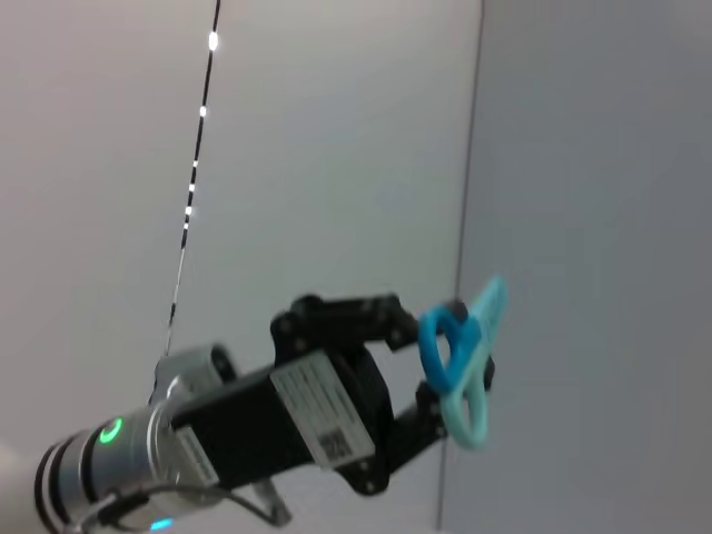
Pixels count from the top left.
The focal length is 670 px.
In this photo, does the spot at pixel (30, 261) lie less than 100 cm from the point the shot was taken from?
Yep.
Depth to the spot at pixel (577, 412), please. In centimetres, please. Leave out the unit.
65.0
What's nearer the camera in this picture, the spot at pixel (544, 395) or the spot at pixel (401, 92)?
spot at pixel (544, 395)
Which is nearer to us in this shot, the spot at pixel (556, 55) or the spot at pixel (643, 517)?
spot at pixel (643, 517)
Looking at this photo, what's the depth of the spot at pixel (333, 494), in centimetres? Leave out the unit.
79.8
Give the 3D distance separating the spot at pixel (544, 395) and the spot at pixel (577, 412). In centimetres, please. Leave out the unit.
4.9
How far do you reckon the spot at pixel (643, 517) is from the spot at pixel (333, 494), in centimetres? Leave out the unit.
36.1
